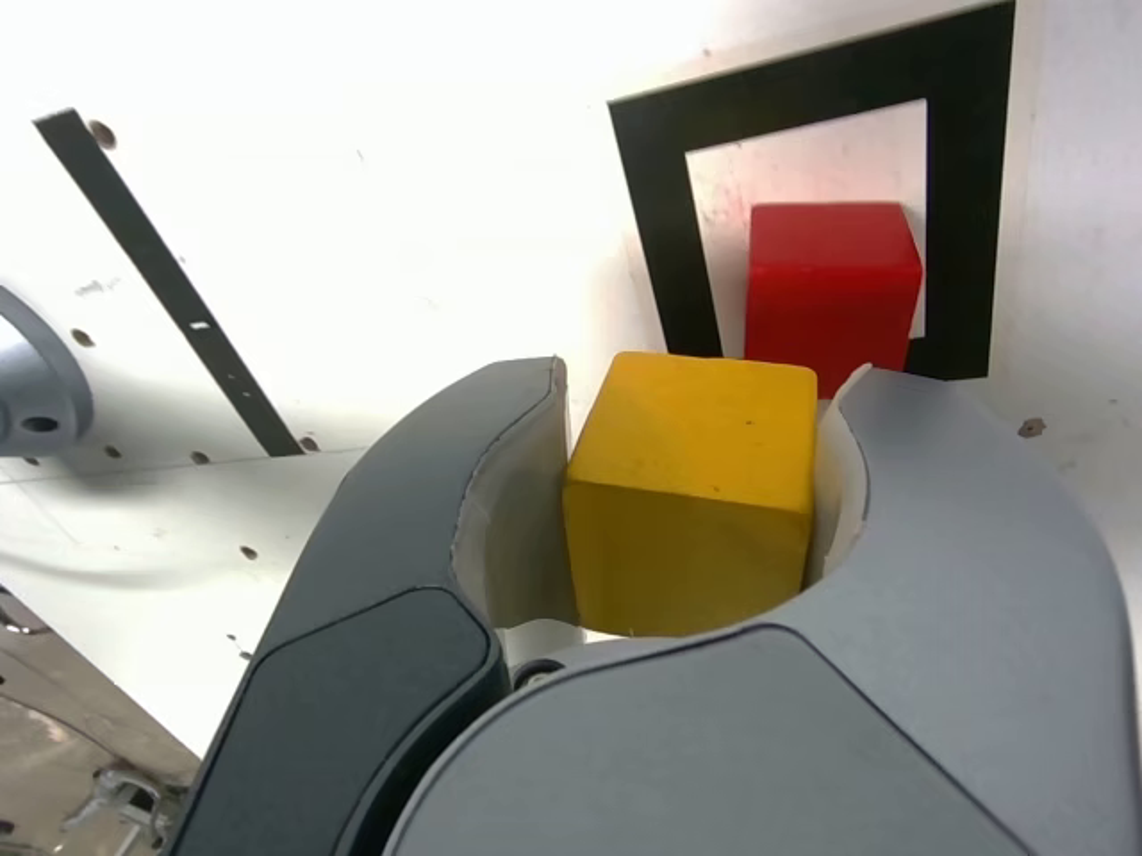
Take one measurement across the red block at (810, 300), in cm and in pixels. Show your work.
Real size ≈ 3.9 cm
Endpoints: (748, 300), (916, 300)
Apparent size = 916 - 748 = 168 px
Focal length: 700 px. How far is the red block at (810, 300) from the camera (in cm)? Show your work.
Distance = focal length × real size / apparent size = 700 × 3.9 / 168 = 16.2 cm
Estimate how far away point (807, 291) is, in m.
0.171
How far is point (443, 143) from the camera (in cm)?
20.7
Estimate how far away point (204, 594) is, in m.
0.408
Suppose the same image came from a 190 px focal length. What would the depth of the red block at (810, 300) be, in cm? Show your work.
Distance = focal length × real size / apparent size = 190 × 3.9 / 168 = 4.4 cm
